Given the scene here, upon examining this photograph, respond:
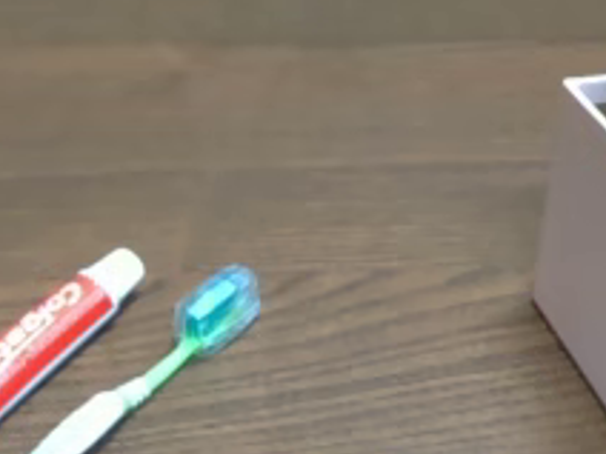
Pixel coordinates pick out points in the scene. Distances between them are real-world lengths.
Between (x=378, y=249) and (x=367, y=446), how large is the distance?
0.116 m

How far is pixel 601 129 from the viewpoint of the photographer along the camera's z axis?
29.4 centimetres

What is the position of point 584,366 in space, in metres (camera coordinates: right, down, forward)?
(0.106, 0.053, 0.345)

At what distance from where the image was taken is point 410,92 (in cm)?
55.1

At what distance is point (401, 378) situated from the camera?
35.4 cm

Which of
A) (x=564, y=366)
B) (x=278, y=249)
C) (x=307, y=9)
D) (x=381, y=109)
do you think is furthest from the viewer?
(x=307, y=9)

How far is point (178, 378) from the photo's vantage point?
0.357 metres

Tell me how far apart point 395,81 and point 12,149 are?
0.222 meters

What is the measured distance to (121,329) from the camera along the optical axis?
0.380 metres

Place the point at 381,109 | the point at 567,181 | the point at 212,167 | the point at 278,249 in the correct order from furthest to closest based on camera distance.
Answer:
the point at 381,109, the point at 212,167, the point at 278,249, the point at 567,181

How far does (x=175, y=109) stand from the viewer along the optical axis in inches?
21.13

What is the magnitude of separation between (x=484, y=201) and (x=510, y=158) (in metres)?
0.046

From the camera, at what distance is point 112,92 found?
0.555 meters

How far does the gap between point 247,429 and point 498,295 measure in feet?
0.407

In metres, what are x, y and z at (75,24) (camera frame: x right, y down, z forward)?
(-0.144, -0.131, 0.606)

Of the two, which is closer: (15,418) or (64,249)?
(15,418)

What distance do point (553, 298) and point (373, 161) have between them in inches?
5.87

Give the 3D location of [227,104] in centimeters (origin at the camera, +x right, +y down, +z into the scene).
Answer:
(-4.2, -7.1, 53.9)

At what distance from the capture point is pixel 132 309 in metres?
0.389

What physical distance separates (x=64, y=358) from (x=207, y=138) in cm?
18.1

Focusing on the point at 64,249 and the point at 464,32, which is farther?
the point at 464,32

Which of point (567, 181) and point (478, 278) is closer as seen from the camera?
point (567, 181)

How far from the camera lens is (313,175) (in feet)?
1.557
